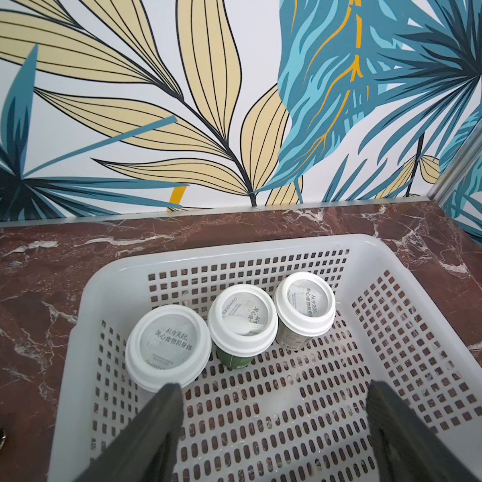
With 420 mm more along my pointing direction, would I still be short of the yogurt cup at pixel (305, 300)? -> No
gripper has to go left to reach the yogurt cup at pixel (305, 300)? -> No
How close are the fingertips to the pale grey-white perforated plastic basket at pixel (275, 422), distance-wise? Measure in mm. Tell me briefly. -> Something like 234 mm.
